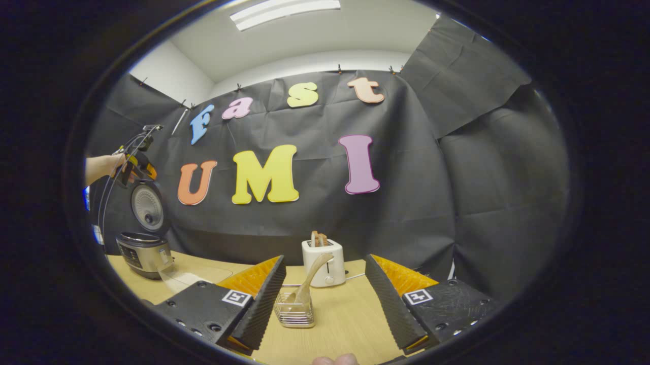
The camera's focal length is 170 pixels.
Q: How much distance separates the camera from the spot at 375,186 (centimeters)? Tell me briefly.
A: Looks like 70.2 centimeters.
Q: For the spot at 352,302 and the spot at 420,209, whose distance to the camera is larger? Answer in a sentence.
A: The spot at 420,209 lies farther out.
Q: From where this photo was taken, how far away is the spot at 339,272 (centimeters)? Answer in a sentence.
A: Its depth is about 47.2 centimeters.
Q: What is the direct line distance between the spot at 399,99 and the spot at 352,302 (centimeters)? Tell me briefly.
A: Around 109.9 centimeters, point to point.
